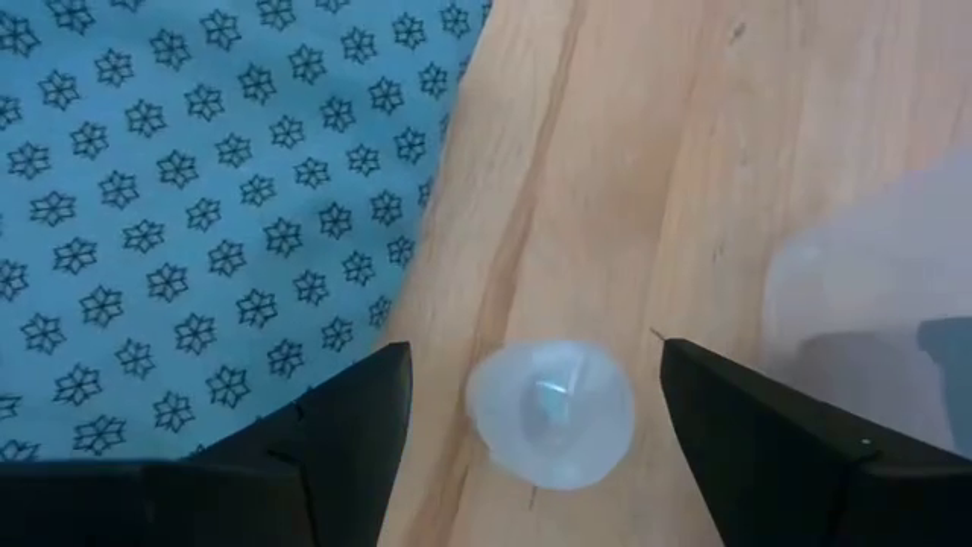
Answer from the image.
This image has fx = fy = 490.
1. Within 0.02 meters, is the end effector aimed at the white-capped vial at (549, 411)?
nope
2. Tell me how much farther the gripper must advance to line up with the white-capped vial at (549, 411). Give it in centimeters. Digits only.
4.4
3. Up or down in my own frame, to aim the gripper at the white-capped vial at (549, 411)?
down
